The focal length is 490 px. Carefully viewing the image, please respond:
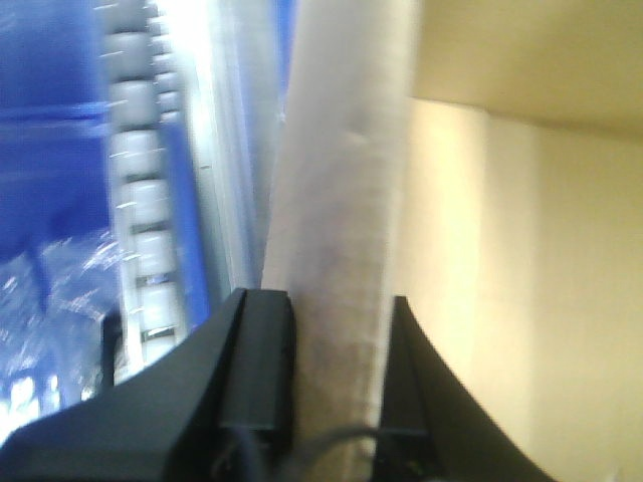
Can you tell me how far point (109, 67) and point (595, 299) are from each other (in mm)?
370

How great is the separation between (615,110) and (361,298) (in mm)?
308

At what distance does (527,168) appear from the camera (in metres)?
0.349

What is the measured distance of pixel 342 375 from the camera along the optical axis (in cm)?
8.4

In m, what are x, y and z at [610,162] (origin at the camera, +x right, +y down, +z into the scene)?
(0.211, -0.040, 0.351)

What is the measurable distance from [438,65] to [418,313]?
0.150m

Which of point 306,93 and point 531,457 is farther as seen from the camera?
point 531,457

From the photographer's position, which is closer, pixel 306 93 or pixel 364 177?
pixel 364 177

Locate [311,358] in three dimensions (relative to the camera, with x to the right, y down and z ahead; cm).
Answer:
(0.0, 2.6, 9.1)

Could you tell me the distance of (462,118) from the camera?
0.332 meters

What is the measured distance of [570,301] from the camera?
33.1 centimetres

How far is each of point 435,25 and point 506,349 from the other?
207 mm

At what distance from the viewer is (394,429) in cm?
7.2

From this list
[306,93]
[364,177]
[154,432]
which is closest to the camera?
[154,432]

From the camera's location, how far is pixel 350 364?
0.084 metres

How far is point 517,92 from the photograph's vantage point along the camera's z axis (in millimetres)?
304

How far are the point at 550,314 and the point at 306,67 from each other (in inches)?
10.79

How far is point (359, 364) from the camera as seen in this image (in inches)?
3.25

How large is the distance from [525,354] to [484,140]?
14.5cm

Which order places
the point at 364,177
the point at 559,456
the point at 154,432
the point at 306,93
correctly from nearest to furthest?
the point at 154,432 < the point at 364,177 < the point at 306,93 < the point at 559,456

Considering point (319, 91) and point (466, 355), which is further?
point (466, 355)

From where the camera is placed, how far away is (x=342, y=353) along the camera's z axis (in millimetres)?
85

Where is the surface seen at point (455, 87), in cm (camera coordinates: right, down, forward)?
(8.8, -7.9, 30.0)
